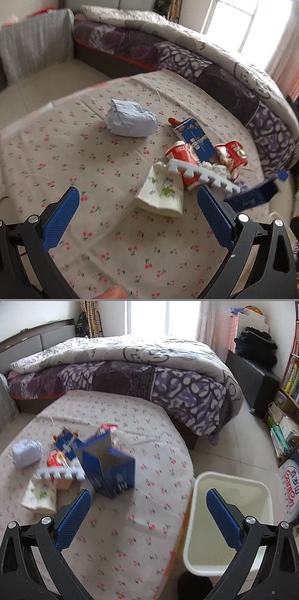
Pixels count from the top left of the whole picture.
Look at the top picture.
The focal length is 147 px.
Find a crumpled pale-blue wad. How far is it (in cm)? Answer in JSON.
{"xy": [130, 121], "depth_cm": 27.1}
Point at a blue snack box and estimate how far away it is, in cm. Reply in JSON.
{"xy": [195, 135], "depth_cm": 30.6}
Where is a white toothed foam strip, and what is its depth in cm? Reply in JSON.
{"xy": [202, 176], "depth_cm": 22.1}
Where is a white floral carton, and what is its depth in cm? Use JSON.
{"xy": [161, 194], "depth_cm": 22.3}
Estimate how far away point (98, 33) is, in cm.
73.1
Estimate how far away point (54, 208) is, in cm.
7.5
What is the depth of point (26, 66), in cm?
77.7
